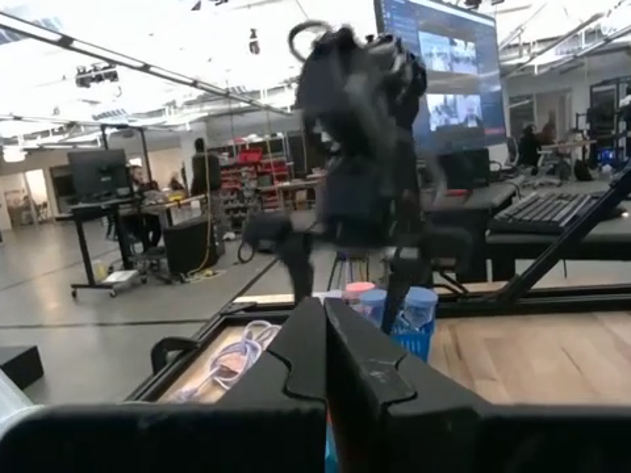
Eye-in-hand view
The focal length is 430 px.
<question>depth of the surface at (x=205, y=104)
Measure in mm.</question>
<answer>5309 mm</answer>
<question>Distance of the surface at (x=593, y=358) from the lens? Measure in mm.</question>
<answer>566 mm</answer>
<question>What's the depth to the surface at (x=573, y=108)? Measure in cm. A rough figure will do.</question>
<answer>487 cm</answer>
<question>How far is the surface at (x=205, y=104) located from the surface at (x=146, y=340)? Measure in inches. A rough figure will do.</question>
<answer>133 in</answer>
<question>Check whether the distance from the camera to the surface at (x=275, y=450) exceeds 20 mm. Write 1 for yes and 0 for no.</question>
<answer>1</answer>
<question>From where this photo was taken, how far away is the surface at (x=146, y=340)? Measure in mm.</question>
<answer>2949 mm</answer>
